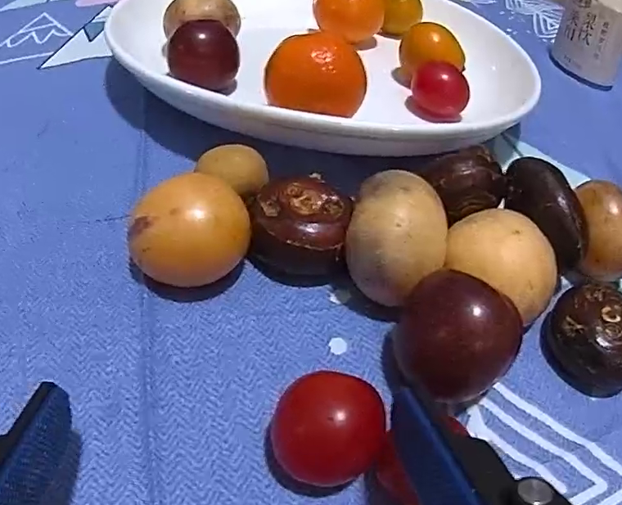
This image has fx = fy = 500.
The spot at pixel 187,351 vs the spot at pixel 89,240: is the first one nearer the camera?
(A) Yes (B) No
A
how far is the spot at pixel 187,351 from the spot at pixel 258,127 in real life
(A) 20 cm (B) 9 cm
B
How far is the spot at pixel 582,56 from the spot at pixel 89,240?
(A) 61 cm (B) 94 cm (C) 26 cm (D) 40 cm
D
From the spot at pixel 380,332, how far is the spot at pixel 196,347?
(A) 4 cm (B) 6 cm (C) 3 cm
B
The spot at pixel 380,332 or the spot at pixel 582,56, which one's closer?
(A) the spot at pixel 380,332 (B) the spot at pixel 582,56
A
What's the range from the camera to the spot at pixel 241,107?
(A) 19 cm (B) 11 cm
A
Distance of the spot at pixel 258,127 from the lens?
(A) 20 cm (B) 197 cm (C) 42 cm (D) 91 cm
A
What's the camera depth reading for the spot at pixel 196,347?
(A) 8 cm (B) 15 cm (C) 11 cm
B
